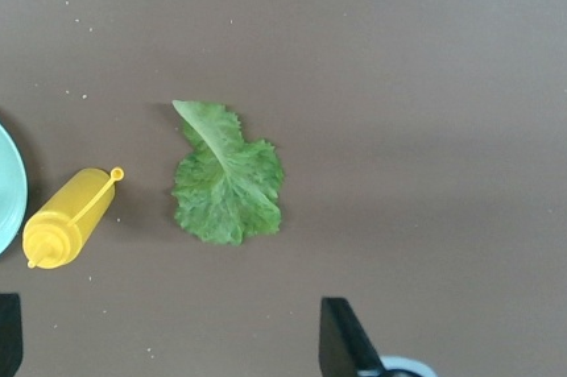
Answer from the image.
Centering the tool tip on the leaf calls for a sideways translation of 0.033 m right.
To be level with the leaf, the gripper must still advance 0.358 m.
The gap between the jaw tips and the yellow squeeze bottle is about 0.253 m.
